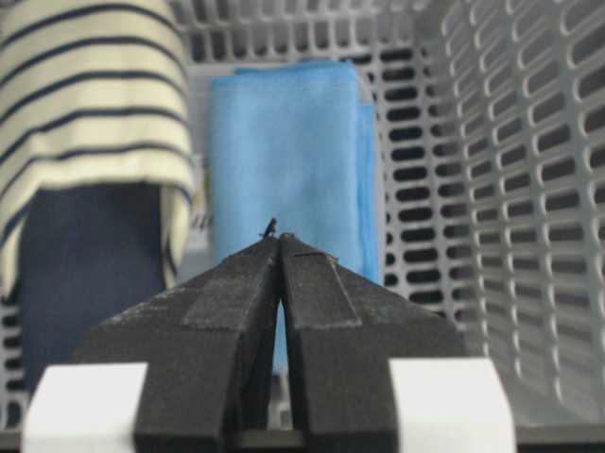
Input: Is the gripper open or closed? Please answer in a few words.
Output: The gripper is closed
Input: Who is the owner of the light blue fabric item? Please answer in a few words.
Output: Cannot tell from the photo
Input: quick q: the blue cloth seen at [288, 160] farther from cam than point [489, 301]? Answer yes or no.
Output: No.
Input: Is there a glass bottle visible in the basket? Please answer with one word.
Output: No
